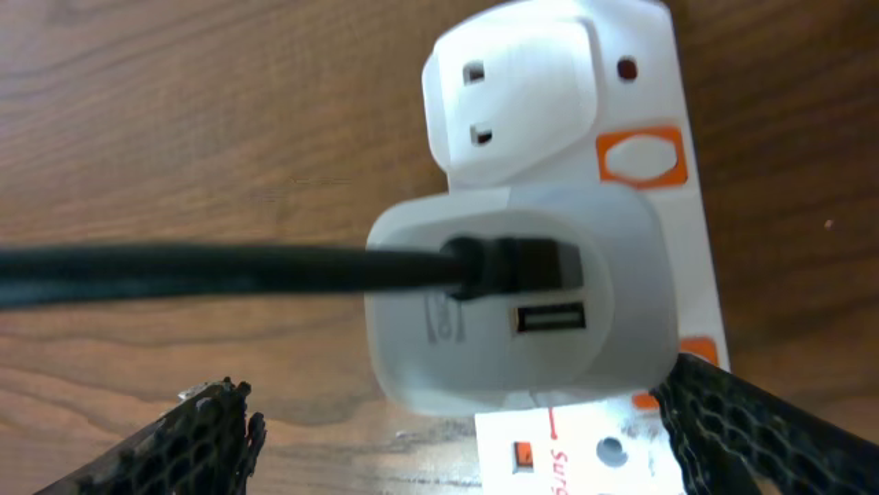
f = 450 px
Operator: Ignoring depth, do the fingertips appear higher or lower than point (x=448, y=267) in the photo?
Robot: lower
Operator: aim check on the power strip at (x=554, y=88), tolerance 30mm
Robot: no
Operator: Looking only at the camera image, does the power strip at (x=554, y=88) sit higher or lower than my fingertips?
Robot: higher
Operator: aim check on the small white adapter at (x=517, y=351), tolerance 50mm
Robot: yes
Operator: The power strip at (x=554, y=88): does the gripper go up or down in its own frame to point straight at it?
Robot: up
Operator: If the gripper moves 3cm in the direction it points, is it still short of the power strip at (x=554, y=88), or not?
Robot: yes
